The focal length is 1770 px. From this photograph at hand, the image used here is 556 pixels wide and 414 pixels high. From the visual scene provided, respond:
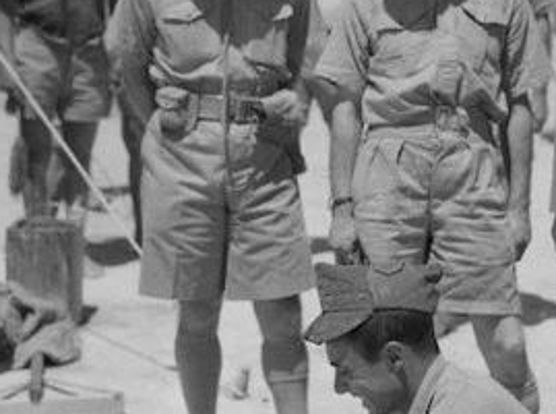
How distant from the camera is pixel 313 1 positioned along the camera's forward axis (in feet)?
18.3

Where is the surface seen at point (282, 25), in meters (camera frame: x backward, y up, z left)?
(-5.53, 0.56, -0.01)

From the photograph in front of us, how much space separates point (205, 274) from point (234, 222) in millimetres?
185

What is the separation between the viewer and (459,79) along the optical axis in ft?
17.5

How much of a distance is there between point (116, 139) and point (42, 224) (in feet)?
19.9

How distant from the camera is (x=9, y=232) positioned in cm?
762

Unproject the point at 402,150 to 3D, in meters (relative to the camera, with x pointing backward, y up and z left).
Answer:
(-5.36, 0.17, -0.37)

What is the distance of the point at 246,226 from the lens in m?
5.53

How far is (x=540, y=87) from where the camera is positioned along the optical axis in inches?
227

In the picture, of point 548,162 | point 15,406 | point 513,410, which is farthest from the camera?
point 548,162

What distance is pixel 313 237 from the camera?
30.4 feet

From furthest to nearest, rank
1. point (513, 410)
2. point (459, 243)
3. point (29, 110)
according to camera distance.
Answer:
point (29, 110) → point (459, 243) → point (513, 410)

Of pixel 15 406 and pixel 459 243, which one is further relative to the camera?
pixel 15 406

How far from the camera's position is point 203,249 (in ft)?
18.2

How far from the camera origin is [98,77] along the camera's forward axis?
8.80 metres

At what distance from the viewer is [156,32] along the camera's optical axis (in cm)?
557

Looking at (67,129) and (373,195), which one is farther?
(67,129)

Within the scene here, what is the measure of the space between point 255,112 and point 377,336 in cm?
159

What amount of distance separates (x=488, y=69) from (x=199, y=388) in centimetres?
137

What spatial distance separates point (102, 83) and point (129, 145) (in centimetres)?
60

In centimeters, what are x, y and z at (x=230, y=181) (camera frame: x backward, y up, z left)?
(-551, 8, 15)

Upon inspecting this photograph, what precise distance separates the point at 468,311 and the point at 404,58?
2.58ft

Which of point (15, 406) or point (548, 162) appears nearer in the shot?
point (15, 406)
